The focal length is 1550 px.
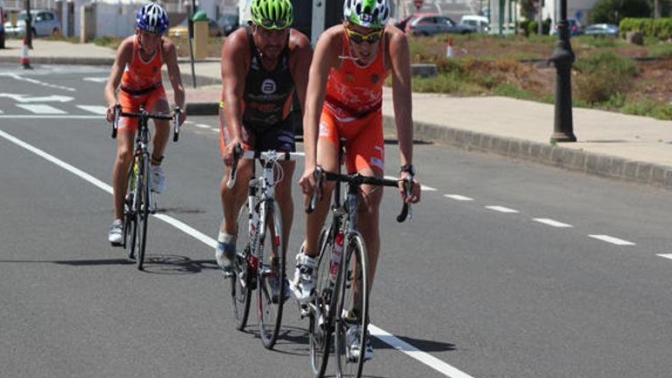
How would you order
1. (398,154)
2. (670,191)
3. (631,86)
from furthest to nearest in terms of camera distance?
(631,86)
(398,154)
(670,191)

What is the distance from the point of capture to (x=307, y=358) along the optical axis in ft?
25.7

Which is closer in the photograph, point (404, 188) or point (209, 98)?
point (404, 188)

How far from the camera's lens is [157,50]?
1117 centimetres

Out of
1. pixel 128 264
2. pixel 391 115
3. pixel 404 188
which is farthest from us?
pixel 391 115

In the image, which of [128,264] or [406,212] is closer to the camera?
[406,212]

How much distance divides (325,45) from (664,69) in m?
31.4

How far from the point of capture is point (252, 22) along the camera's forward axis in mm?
8283

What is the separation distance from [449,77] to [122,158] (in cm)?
2227

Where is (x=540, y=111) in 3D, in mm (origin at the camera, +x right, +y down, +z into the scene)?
(3307, -1257, 24938)

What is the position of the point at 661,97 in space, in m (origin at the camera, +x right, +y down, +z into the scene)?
(6.21, -1.73, 29.45)

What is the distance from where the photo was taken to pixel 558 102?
63.8 feet

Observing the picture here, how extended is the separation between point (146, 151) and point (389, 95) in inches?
731

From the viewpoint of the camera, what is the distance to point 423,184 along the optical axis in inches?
649

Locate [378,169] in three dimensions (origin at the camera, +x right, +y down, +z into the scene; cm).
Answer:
(20, -9, 748)

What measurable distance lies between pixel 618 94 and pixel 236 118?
66.8 ft

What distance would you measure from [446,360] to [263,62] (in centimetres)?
193

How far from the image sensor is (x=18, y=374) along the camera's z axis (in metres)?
7.41

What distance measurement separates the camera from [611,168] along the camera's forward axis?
56.4 ft

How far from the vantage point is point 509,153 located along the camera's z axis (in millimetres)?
19578

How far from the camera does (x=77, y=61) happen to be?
162 ft

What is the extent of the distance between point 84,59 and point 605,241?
3865 cm

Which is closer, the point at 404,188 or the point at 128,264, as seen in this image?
the point at 404,188
